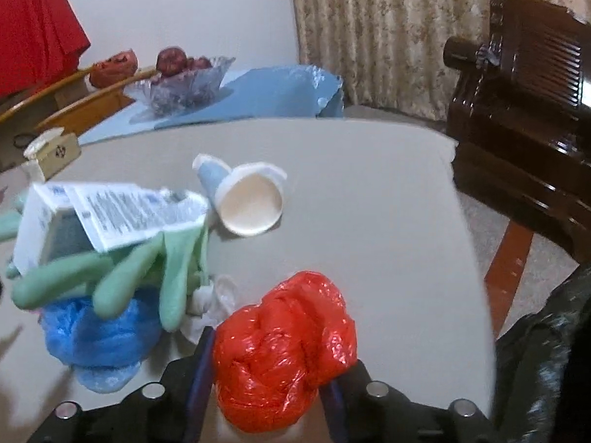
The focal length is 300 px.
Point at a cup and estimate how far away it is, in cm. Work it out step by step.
Position in the image: (246, 195)
Endpoints: (206, 193), (283, 203)
Size in pixels = √((283 − 206)² + (203 − 193)²) = 78 px
Physical size ≈ 5.9 cm
Distance = focal length × physical size / size in pixels = 300 × 5.9 / 78 = 22.7 cm
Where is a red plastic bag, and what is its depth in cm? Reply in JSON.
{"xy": [281, 347], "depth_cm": 10.0}
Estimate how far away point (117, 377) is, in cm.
15.6
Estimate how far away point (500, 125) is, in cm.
74.6
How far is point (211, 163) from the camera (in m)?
0.24
